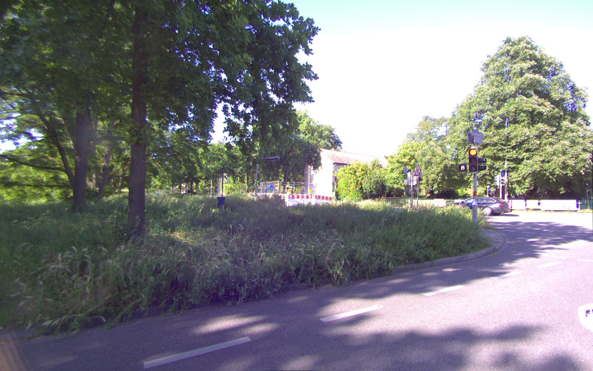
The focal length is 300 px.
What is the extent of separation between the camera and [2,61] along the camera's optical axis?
3.22m

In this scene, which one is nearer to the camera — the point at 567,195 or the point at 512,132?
the point at 512,132

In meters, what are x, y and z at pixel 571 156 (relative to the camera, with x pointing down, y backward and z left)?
(-2.33, -23.86, -21.42)

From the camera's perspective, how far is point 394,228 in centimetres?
673

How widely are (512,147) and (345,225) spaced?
28117mm

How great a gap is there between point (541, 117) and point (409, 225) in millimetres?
30087

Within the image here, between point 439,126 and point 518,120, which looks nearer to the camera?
point 518,120

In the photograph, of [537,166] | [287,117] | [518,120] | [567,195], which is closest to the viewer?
[287,117]

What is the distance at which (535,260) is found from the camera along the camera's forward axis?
6.99 m

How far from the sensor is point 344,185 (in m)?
47.7

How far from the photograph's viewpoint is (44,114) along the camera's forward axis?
18.0m

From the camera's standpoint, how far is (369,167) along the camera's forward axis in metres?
51.0

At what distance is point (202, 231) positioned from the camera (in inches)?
277

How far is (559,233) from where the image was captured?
38.0 feet

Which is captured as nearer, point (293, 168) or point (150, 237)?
point (150, 237)

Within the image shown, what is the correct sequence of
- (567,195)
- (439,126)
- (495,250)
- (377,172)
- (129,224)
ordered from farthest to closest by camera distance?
(439,126), (377,172), (567,195), (495,250), (129,224)

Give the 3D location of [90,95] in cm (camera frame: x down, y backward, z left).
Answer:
(-266, -914, 625)

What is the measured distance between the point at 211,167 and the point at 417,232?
3551cm

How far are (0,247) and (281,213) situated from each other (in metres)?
5.60

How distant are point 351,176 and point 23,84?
141 feet

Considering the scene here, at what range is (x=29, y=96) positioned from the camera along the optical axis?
1583cm

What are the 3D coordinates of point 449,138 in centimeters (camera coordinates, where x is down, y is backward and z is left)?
(-510, -3285, -1633)

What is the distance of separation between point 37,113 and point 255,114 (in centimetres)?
1856
